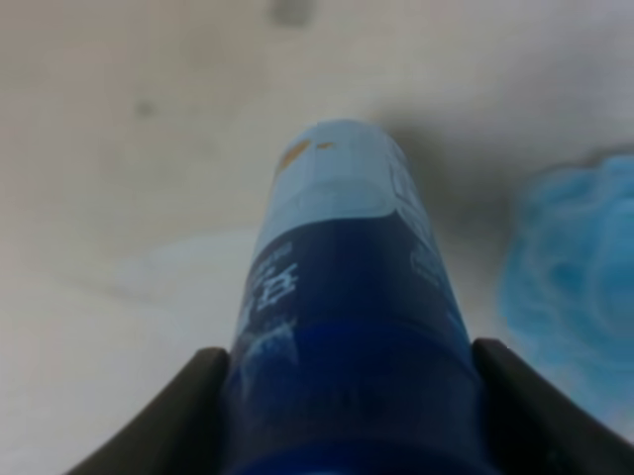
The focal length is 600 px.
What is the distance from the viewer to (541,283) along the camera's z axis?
0.33m

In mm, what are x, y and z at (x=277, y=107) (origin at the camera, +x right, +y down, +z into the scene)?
(-21, -71, 336)

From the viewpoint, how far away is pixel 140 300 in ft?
1.12

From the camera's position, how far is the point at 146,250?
13.28 inches

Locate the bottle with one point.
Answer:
(347, 297)

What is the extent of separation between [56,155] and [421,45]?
0.21 metres

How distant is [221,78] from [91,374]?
18.1cm

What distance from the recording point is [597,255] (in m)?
0.30

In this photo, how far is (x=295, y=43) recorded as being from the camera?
333 mm

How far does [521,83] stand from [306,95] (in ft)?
0.41

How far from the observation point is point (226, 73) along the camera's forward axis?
13.00 inches

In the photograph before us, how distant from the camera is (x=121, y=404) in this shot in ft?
1.14

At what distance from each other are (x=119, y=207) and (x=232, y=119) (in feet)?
0.26

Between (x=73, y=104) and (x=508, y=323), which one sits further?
(x=508, y=323)

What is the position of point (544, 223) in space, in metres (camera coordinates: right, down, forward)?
(0.129, -0.006, 0.344)

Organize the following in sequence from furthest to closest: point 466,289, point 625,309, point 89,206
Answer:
1. point 466,289
2. point 89,206
3. point 625,309

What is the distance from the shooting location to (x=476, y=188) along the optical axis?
35.9cm

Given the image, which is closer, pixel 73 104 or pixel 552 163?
pixel 73 104
